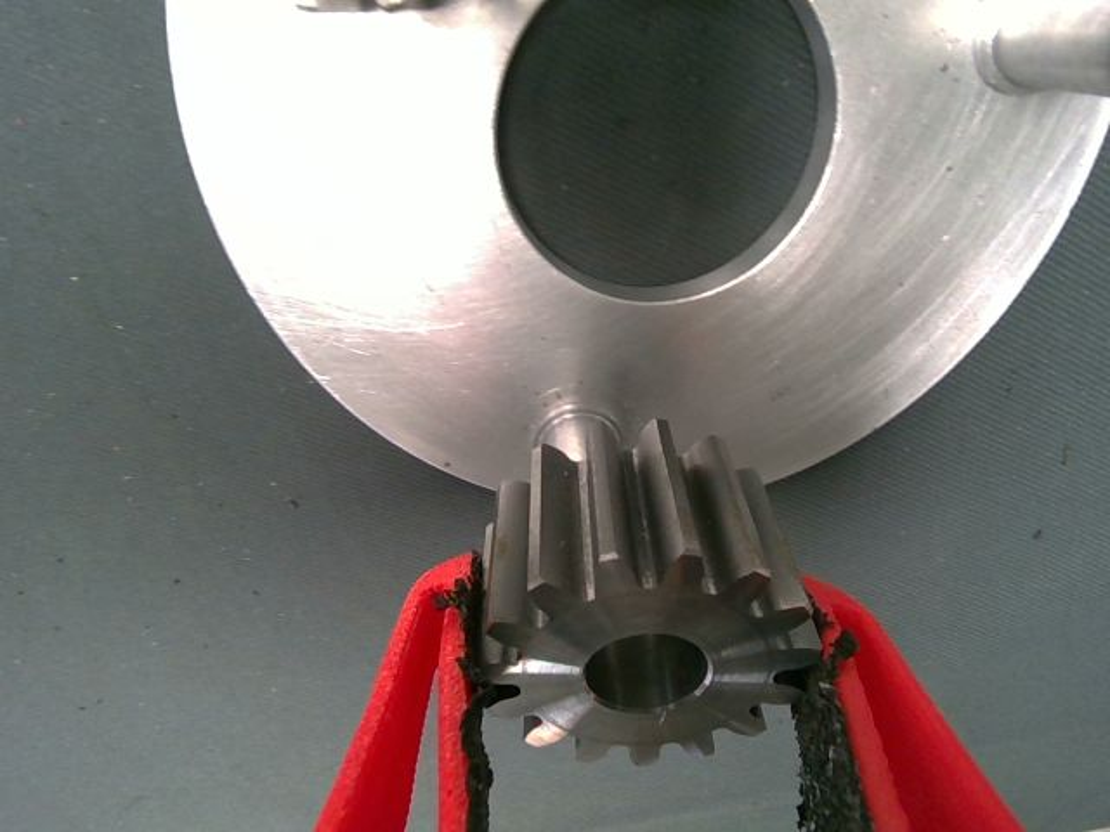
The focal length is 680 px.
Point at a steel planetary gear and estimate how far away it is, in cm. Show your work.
Position in the image: (646, 598)
Opposite edges: (484, 570), (812, 609)
Size in pixels = √((812 - 484)² + (609 - 570)²) = 330 px
Real size ≈ 3.8 cm
Distance = focal length · real size / size in pixels = 680 · 3.8 / 330 = 7.8 cm
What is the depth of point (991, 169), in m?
0.105
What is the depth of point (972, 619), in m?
0.171
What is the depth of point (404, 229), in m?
0.103
